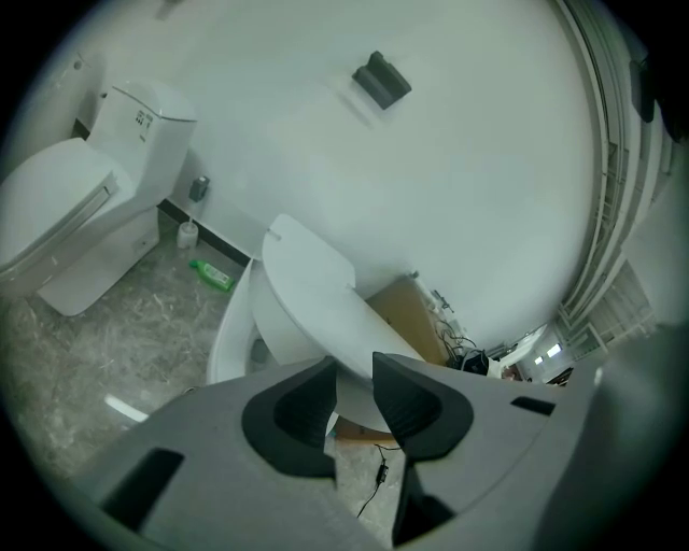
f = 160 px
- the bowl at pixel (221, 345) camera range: 9.1in
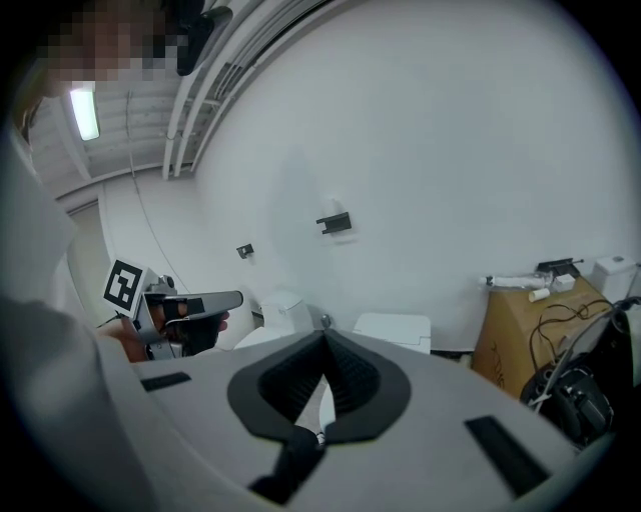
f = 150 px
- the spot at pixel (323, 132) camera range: 28.4in
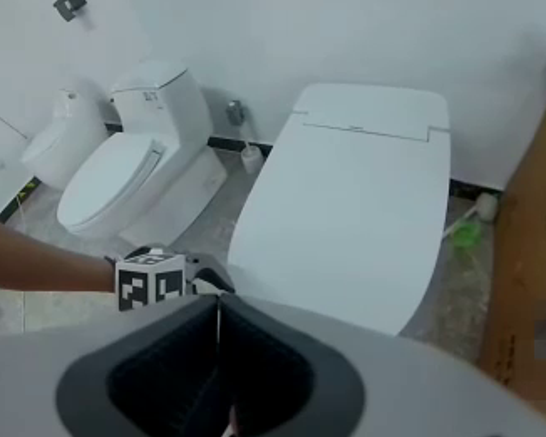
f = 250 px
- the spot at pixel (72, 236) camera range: 51.0in
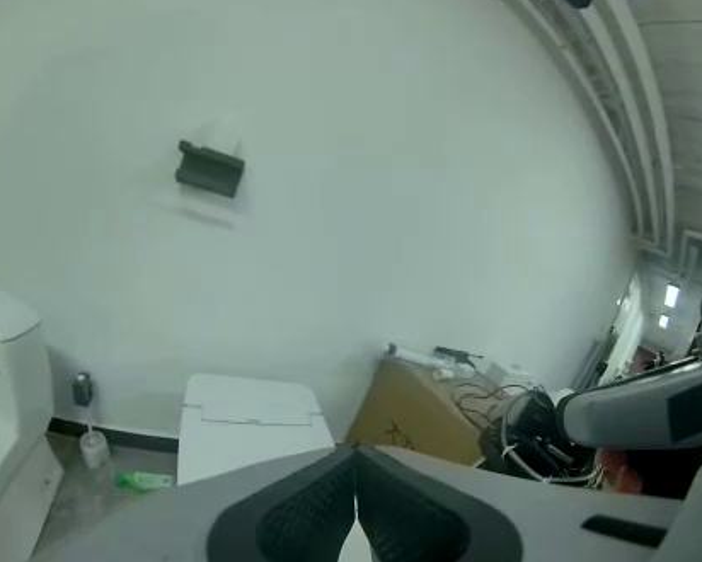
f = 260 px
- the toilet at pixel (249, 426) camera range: 22.1in
